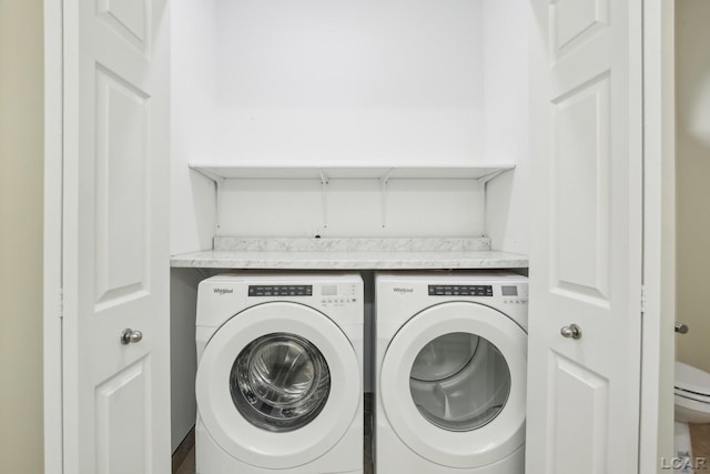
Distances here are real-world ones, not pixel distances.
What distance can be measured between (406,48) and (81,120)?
1.81m

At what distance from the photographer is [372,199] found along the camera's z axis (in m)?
1.86

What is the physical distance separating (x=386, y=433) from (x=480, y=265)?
2.51 feet

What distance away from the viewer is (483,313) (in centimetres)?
114

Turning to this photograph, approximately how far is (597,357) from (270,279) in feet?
3.58

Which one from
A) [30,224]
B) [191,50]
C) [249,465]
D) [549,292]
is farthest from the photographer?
[191,50]

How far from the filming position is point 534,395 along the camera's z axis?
103 centimetres

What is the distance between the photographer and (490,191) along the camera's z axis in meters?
1.79

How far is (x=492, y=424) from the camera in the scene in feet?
3.81

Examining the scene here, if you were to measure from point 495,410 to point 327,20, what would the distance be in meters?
2.31

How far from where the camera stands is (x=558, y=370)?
3.05 ft

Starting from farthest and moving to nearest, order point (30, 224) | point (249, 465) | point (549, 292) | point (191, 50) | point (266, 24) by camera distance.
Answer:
point (266, 24) → point (191, 50) → point (249, 465) → point (549, 292) → point (30, 224)

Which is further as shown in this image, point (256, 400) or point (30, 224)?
point (256, 400)

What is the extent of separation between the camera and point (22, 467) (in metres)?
0.72

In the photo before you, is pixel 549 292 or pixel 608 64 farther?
pixel 549 292

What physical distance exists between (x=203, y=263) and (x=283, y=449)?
797 mm

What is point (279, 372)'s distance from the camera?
1.27 m

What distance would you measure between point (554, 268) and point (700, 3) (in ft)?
4.59

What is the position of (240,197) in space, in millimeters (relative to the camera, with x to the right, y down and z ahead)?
(-717, -249, 1835)

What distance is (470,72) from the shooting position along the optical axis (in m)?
1.87

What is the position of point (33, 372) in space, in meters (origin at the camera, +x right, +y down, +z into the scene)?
(-0.78, 0.33, 0.72)

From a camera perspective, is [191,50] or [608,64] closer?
[608,64]

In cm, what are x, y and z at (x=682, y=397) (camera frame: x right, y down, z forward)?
(118, 58, 106)
